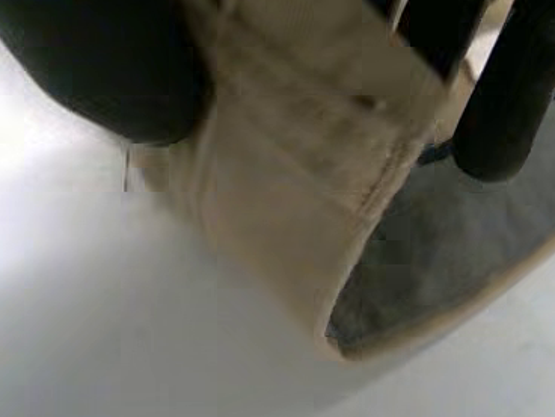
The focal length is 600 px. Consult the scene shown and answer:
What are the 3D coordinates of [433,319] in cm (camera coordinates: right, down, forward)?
(4.2, 2.9, 15.8)

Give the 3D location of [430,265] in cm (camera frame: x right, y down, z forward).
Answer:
(4.3, 1.6, 16.7)

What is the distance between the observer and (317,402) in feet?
0.46

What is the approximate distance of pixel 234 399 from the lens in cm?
13.4

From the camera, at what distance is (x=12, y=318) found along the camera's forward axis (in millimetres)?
129

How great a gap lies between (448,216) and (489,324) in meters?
0.03

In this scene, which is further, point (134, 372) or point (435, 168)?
point (435, 168)

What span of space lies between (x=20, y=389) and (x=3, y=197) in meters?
0.04

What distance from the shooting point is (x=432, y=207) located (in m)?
0.18

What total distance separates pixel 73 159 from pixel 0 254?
0.03 m

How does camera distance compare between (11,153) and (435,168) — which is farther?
(435,168)

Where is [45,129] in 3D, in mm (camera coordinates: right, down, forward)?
(-59, -20, 154)

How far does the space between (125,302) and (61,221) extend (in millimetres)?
25

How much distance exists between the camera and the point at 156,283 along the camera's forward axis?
0.467ft

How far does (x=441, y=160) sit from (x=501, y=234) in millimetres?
30

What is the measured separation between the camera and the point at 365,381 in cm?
14.5

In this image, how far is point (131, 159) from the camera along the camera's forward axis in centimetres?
15.6

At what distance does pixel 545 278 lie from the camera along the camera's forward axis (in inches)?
7.02

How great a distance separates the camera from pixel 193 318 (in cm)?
14.1

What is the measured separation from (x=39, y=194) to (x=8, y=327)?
33mm

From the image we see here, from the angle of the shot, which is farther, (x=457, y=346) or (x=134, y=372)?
(x=457, y=346)
